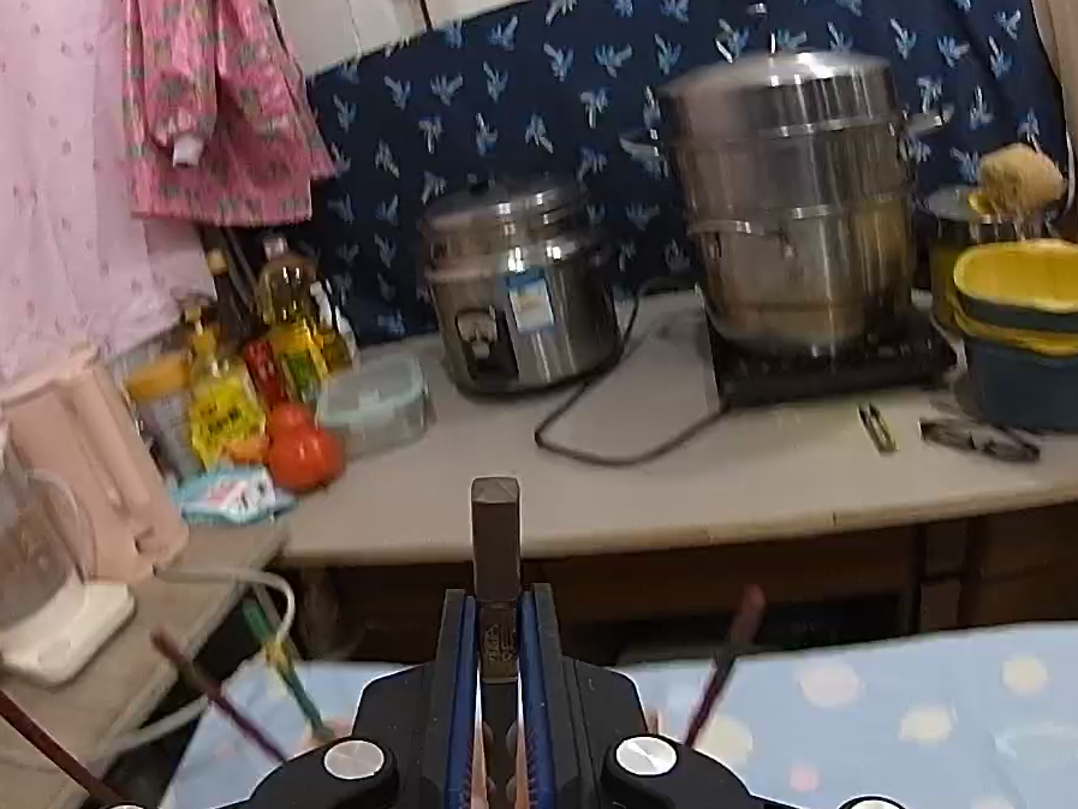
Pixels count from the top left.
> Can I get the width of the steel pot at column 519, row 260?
Approximately 0.234m
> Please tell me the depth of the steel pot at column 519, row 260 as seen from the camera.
Approximately 0.908m
